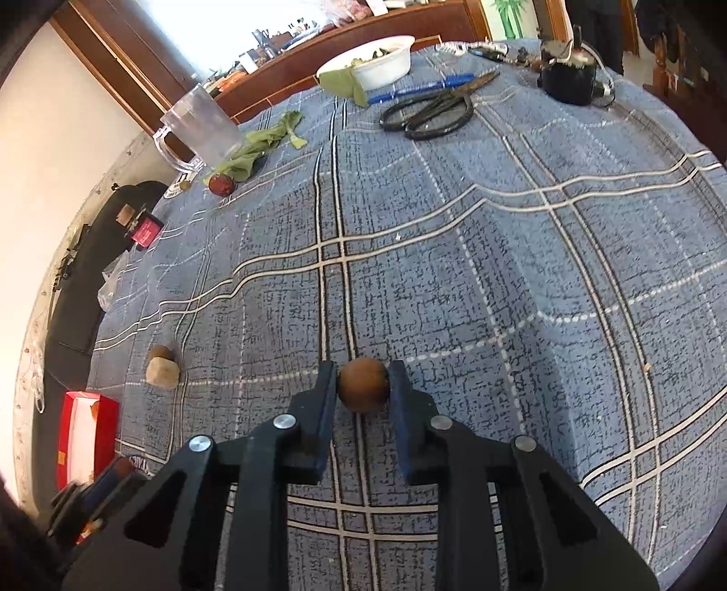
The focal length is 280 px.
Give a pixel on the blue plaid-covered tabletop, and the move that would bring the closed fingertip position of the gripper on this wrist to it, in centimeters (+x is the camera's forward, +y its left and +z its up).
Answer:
[500,273], offset (-0.7, -6.6, 4.9)

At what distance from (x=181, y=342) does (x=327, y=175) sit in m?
0.192

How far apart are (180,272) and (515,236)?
1.059ft

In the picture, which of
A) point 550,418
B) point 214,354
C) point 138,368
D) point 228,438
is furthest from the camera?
point 138,368

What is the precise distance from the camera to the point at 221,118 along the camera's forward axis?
31.2 centimetres

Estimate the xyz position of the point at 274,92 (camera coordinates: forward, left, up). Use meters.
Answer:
(0.712, 0.286, 0.693)

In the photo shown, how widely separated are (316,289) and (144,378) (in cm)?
22.1

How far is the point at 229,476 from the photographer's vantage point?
0.212 feet

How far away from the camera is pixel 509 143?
0.546 ft

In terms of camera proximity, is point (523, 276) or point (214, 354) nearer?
point (523, 276)

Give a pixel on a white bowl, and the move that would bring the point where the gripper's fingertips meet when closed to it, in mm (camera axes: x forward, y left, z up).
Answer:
(386, 64), offset (131, -32, 336)

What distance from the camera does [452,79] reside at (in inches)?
9.31

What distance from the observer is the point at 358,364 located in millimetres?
119

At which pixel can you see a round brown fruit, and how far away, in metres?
[364,384], 0.114 metres

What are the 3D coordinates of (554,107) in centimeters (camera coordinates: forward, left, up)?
(16.5, -17.9, 17.8)

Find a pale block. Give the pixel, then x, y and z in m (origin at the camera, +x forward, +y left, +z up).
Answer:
[162, 373], at (0.179, 0.159, -0.059)

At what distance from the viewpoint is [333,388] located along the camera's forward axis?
0.337 feet

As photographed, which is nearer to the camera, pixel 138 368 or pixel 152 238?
pixel 138 368

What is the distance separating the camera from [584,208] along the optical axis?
0.121 meters

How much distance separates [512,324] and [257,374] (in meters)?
0.144

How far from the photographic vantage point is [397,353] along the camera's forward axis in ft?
0.439

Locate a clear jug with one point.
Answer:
[200,123]
